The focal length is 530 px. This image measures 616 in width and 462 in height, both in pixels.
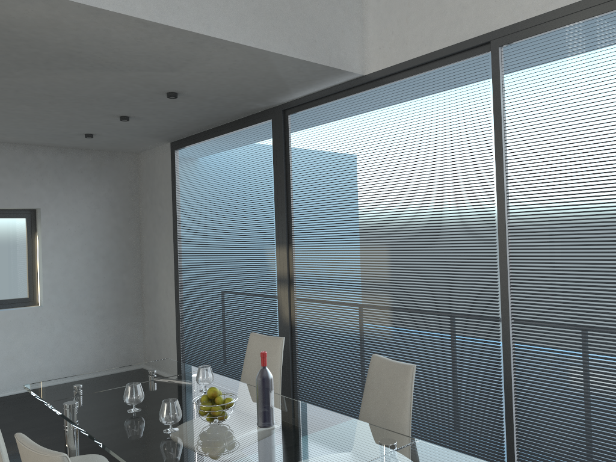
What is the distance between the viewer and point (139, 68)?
3.46m

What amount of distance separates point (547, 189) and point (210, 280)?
11.6 ft

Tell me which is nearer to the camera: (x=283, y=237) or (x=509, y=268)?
(x=509, y=268)

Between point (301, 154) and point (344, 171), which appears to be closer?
point (344, 171)

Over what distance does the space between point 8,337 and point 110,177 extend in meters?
2.11

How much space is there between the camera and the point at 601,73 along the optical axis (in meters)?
2.60

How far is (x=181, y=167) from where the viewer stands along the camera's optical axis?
589cm

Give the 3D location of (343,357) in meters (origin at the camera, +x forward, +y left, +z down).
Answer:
(3.97, -0.27, 0.94)

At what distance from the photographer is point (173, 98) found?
409 cm

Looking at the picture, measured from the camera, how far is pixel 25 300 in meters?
6.02

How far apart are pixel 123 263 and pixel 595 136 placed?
5.46 meters

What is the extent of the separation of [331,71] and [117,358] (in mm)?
4581

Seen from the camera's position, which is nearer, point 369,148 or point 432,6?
point 432,6

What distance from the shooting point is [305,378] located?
14.2 ft

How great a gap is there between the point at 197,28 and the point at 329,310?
2.22 meters

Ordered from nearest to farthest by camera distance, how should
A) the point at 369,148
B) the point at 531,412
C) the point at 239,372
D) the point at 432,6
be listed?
the point at 531,412 < the point at 432,6 < the point at 369,148 < the point at 239,372

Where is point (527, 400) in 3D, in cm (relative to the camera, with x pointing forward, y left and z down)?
(290, -120, 92)

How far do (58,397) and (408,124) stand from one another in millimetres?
2657

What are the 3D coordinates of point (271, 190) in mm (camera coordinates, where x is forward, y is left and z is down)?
(4644, 317, -353)

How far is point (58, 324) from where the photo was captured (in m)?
6.04

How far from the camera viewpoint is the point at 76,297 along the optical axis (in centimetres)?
618

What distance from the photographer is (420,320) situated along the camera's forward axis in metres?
3.47

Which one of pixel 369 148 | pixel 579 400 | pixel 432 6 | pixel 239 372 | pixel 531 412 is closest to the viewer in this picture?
pixel 579 400
